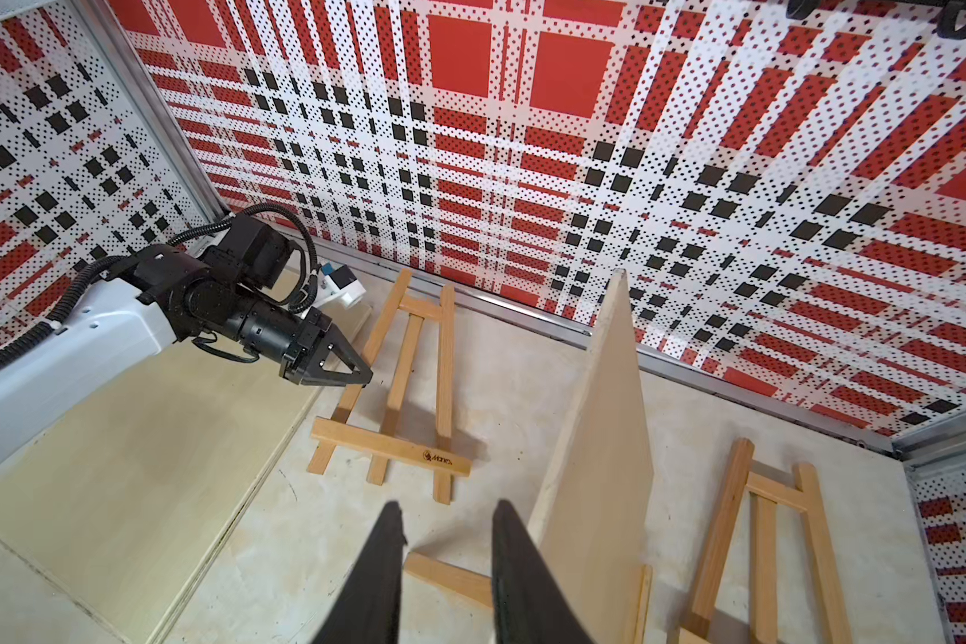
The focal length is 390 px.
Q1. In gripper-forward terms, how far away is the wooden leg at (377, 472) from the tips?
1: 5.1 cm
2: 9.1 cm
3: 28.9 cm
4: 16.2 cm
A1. 3

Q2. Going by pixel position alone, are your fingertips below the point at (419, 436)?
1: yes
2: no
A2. 1

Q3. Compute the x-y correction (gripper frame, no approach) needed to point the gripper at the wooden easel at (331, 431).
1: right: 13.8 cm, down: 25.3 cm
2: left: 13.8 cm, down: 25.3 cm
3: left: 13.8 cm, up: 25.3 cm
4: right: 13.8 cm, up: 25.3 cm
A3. 2

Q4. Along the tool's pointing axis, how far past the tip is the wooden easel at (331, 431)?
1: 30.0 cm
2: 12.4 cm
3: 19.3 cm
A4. 1

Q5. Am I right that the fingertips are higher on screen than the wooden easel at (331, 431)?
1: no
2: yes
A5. 1

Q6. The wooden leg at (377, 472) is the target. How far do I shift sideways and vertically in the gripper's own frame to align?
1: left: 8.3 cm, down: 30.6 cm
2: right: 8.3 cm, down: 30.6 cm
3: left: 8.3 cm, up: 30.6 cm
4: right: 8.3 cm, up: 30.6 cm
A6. 1

